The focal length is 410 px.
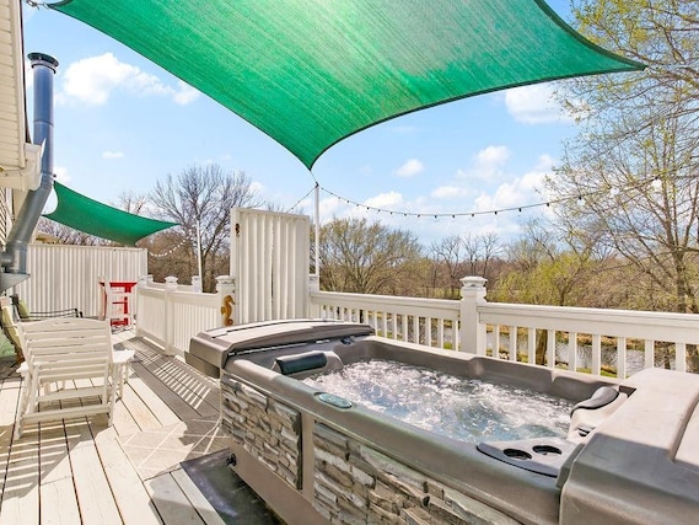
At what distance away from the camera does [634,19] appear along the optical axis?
277 inches

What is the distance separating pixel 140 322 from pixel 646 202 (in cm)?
963

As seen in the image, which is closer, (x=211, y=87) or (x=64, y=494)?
(x=64, y=494)

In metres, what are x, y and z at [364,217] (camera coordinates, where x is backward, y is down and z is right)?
(-15.61, -1.74, 0.55)

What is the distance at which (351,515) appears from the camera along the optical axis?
1.60m

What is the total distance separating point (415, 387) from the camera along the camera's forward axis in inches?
112

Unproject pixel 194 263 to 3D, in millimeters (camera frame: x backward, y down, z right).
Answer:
(-18783, 57, -7215)

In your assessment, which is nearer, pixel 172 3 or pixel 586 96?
pixel 172 3

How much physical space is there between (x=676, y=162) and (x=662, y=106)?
1.01 meters

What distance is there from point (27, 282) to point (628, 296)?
13.2m

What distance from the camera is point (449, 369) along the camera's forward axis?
9.28 ft

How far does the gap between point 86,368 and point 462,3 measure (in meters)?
3.82

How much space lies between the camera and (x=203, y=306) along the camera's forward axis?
187 inches

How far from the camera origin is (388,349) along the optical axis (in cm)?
330

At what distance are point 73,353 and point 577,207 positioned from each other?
928cm

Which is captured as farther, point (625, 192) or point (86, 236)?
point (86, 236)

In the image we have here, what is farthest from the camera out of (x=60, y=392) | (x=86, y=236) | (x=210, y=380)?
(x=86, y=236)

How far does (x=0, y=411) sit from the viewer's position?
3.63 metres

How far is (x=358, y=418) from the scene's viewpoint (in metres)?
1.60

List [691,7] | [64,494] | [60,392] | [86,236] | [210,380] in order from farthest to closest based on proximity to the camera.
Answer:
1. [86,236]
2. [691,7]
3. [210,380]
4. [60,392]
5. [64,494]

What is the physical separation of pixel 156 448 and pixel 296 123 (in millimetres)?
2935

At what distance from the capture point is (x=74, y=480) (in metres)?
2.44

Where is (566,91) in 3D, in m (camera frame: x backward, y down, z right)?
(-8.19, -3.41, 4.33)
